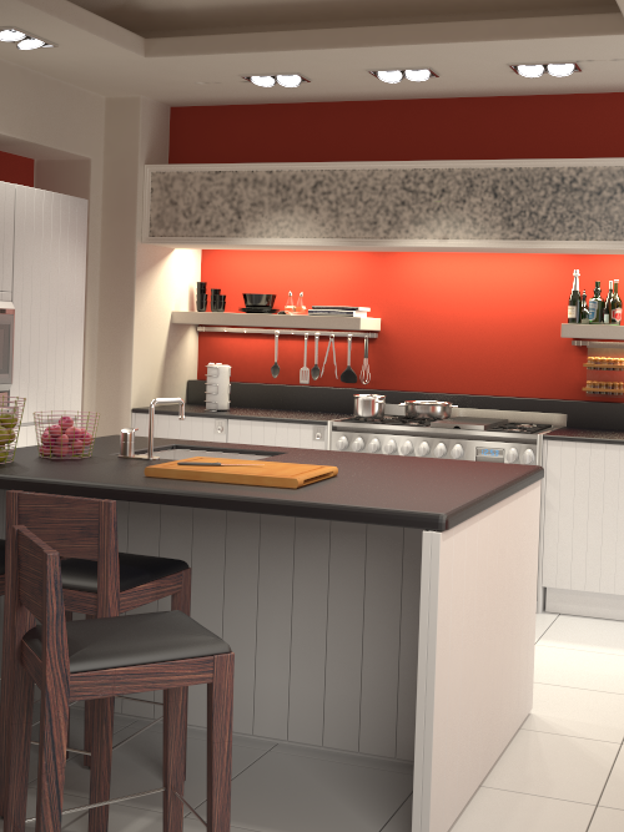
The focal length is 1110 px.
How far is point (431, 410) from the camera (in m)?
6.920
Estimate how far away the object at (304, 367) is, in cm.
756.4
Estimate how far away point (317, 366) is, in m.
7.496
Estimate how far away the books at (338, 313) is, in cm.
727.7
